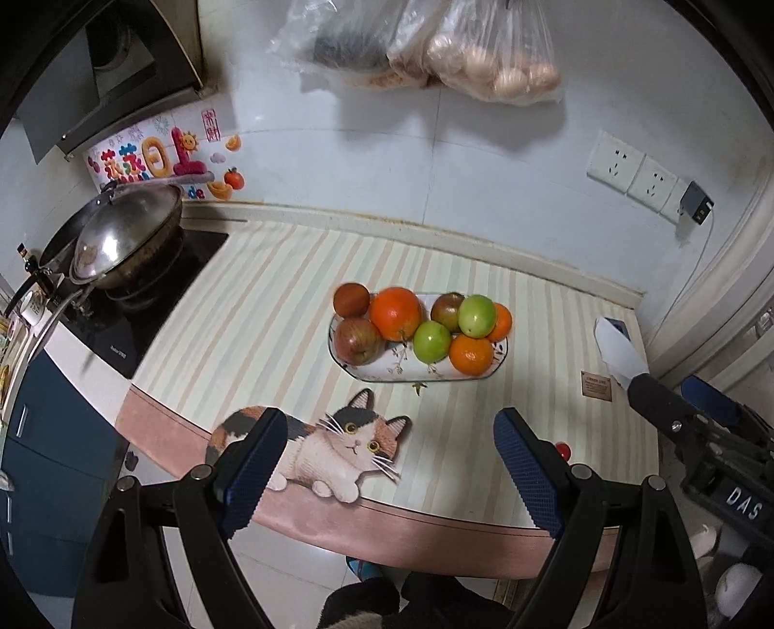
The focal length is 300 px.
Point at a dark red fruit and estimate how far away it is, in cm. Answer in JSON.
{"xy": [351, 299], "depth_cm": 41.7}
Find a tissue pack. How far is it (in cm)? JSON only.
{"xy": [619, 349], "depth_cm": 43.5}
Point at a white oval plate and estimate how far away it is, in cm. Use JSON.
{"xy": [381, 373], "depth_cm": 41.6}
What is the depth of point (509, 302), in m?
0.520
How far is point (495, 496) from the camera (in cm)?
33.1
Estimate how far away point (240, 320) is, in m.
0.472
